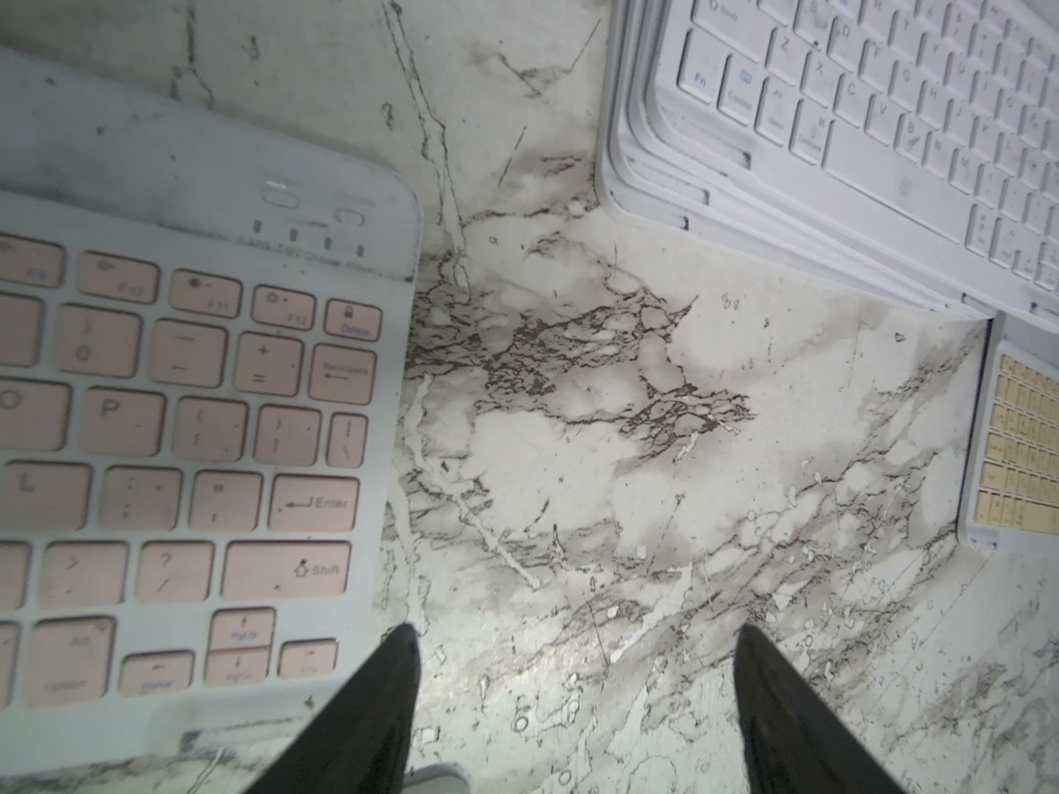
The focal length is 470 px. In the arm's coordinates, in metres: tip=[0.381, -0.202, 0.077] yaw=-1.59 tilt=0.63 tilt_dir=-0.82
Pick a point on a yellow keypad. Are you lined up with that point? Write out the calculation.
Yellow keypad: pixel (1056, 444)
Spot straight below the gripper: (471, 537)
Error right in the image ≈ 0.426 m
Error up in the image ≈ -0.007 m, ignoring height (the point only appears above the landing spot because of the viewpoint)
Image right, in the arm's axes = (cos(yaw), sin(yaw)) = (cos(-1.59), sin(-1.59)) = (-0.019, -1.000)
Image up, in the arm's axes = (-sin(yaw), cos(yaw)) = (1.000, -0.019)
Move = error right * image right + error up * image up = 0.426 * (-0.019, -1.000) + (-0.007) * (1.000, -0.019) = (-0.015, -0.426) m
New position = tip + move = (0.381, -0.202) + (-0.015, -0.426) = (0.366, -0.628) m
Length of the move = sqrt((-0.015)^2 + (-0.426)^2) = 0.426 m
Lined up (within 0.02 m)? 0.426 >= 0.02, so no
